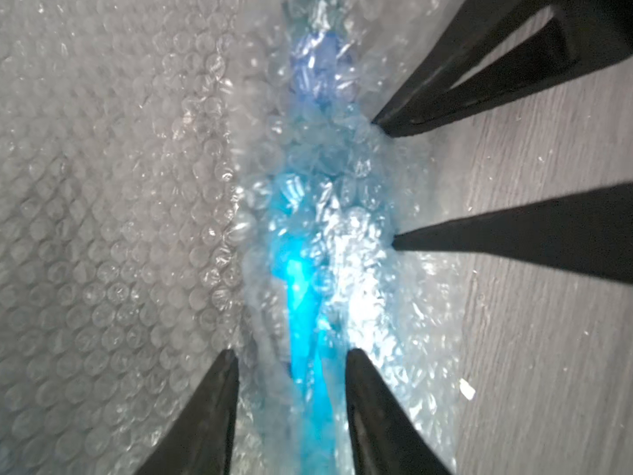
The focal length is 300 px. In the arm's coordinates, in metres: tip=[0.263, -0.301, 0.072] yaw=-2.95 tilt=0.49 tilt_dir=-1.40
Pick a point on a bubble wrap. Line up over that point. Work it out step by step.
Bubble wrap: at (52, 308)
Spot straight below the gripper: (283, 313)
Gap right in the image ≈ -0.108 m
Gap up in the image ≈ 0.006 m
Image right, in the arm's axes = (cos(yaw), sin(yaw)) = (cos(-2.95), sin(-2.95)) = (-0.982, -0.190)
Image up, in the arm's axes = (-sin(yaw), cos(yaw)) = (0.190, -0.982)
Move = gap right × image right + gap up × image up = -0.108 × (-0.982, -0.190) + 0.006 × (0.190, -0.982) = (0.107, 0.015) m
Goal = tip + move = (0.263, -0.301) + (0.107, 0.015) = (0.370, -0.286) m
Length of the move = √(0.107² + 0.015²) = 0.108 m
Already lined up (within 0.02 m)? 0.108 ≥ 0.02, so no
